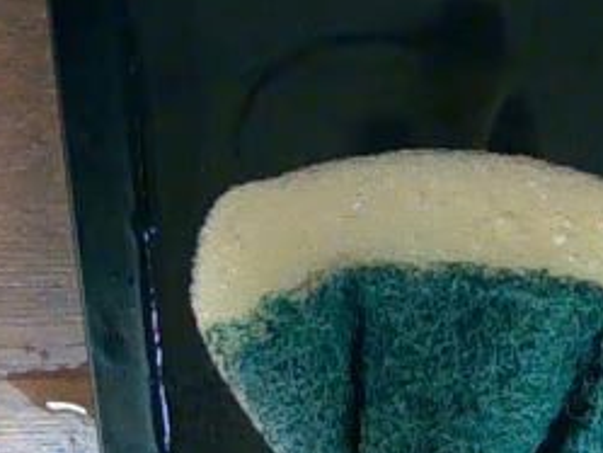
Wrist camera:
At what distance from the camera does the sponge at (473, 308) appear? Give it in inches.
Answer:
2.9 inches
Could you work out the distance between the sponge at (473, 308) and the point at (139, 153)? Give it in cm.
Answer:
19.7 centimetres
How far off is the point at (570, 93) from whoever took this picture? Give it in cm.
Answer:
23.3 centimetres
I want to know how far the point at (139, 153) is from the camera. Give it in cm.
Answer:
25.8 centimetres
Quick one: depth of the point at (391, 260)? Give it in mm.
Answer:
76 millimetres
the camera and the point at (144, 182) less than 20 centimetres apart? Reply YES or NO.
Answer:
NO
